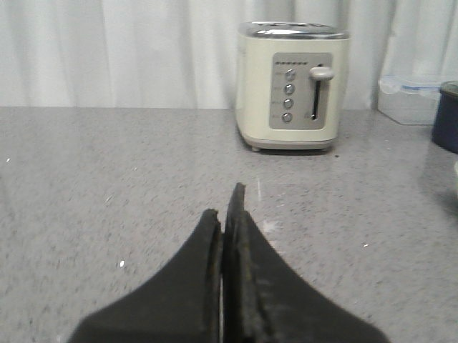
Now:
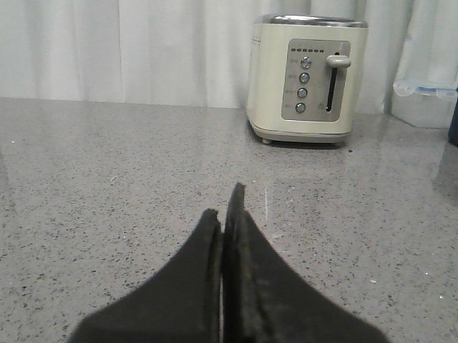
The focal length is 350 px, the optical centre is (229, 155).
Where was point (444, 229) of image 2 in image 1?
[421, 242]
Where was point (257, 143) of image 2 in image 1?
[247, 151]
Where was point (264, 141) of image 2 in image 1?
[253, 148]
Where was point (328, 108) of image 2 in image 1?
[313, 117]
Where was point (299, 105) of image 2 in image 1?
[285, 115]
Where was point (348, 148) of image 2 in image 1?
[334, 153]
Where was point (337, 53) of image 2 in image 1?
[320, 65]
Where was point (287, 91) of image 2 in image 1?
[273, 102]
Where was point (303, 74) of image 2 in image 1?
[287, 86]
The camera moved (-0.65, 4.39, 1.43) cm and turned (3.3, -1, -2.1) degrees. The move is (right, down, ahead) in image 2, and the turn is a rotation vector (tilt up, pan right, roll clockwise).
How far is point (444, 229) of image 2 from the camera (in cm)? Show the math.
Match in image 1: (421, 242)
Lens distortion: small
Without the rotation = (421, 242) rotated by (-3.3, 1, 2.1) degrees = (429, 272)
Shift in y = 272 − 229 = 43 px
Pixels from centre = 272 − 155 = 117 px
Depth = (focal length × move down − pixels from centre × move ahead) ÷ shift = (350 × 4.39 − 117 × 1.43) ÷ 43 = (1536.5 − 167.31) ÷ 43 = 1369.19 ÷ 43 = 31.8 cm
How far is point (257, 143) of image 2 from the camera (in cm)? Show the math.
Match in image 1: (247, 151)
Lens distortion: small
Without the rotation = (247, 151) rotated by (-3.3, 1, 2.1) degrees = (253, 172)
Shift in y = 172 − 143 = 29 px
Pixels from centre = 172 − 155 = 17 px
Depth = (focal length × move down − pixels from centre × move ahead) ÷ shift = (350 × 4.39 − 17 × 1.43) ÷ 29 = (1536.5 − 24.31) ÷ 29 = 1512.19 ÷ 29 = 52.1 cm
